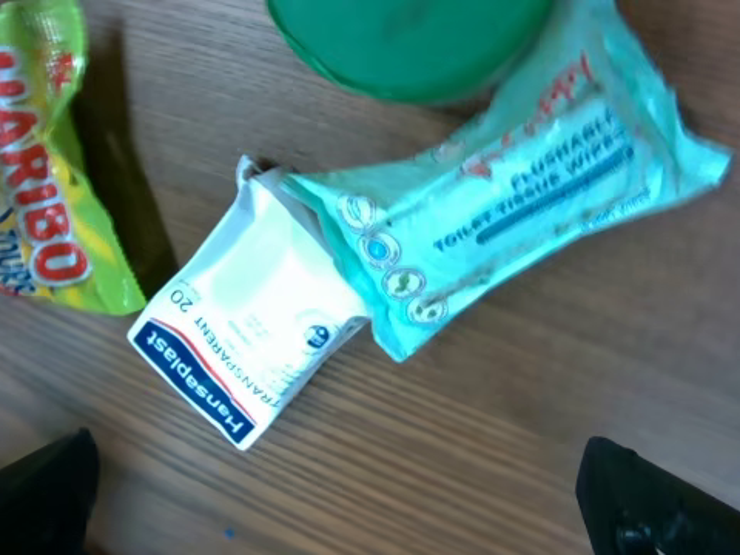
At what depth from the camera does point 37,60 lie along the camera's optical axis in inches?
7.76

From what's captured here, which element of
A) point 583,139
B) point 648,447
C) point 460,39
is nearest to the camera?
point 460,39

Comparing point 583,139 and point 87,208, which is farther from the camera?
point 87,208

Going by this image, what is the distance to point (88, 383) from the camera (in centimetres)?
27.7

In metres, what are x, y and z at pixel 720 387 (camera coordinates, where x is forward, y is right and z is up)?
(0.197, 0.133, -0.042)

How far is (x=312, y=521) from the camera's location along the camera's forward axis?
267 millimetres

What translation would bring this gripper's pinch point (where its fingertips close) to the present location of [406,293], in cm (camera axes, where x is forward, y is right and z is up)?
(7.8, 1.9, 2.9)

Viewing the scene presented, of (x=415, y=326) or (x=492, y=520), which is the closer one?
(x=415, y=326)

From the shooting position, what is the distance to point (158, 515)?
297mm

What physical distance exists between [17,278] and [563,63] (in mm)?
242

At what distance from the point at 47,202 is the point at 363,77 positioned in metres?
0.181

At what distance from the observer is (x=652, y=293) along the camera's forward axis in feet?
0.634

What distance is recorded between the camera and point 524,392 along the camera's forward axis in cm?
21.6

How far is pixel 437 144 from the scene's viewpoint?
194 millimetres

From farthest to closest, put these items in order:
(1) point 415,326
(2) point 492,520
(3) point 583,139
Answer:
(2) point 492,520
(1) point 415,326
(3) point 583,139

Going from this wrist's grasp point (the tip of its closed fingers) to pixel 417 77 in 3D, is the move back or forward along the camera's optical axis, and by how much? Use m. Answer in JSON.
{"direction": "forward", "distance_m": 0.022}

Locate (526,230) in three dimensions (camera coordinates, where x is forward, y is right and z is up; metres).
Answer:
(0.161, 0.049, 0.015)

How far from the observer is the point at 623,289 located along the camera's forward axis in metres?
0.195

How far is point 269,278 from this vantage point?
0.202 metres

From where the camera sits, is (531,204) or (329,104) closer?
(531,204)

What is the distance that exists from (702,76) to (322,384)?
0.189 metres

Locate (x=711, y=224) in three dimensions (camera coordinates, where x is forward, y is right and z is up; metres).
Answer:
(0.182, 0.120, 0.019)

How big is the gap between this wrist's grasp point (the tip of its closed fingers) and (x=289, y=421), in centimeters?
16.4

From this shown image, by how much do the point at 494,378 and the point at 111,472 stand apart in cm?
23.7

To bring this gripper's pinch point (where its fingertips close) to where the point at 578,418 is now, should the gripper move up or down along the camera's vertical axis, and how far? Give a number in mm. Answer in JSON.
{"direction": "down", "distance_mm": 24}

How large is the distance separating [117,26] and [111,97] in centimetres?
3.0

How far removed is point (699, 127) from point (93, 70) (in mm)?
244
